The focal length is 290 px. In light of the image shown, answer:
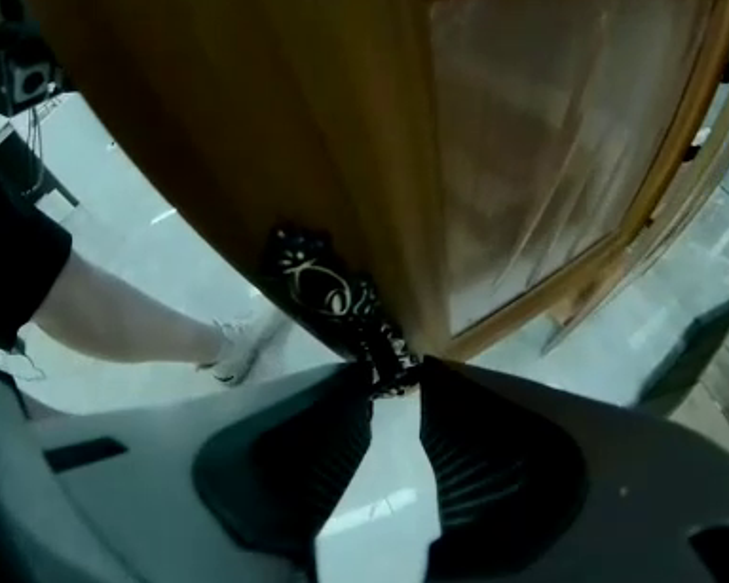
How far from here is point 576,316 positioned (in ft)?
1.24

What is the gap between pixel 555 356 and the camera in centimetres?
53.6

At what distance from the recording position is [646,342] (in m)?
0.46

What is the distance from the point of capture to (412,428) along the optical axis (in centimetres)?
58.8

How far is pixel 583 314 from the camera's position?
13.94 inches

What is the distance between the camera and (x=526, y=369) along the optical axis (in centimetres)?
55.2

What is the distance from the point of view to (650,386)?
43.5 cm
